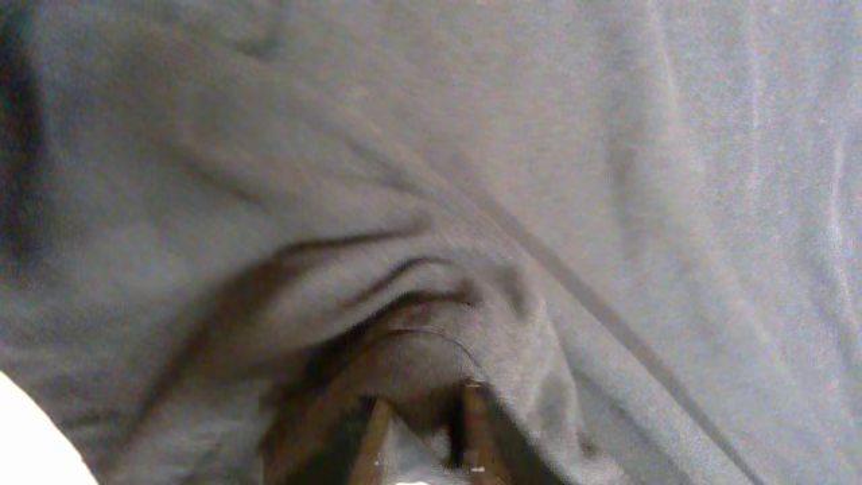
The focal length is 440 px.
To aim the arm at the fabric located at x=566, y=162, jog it 5.3 centimeters to the right and 2.5 centimeters up.
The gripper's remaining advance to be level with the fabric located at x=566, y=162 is 9.8 centimeters.
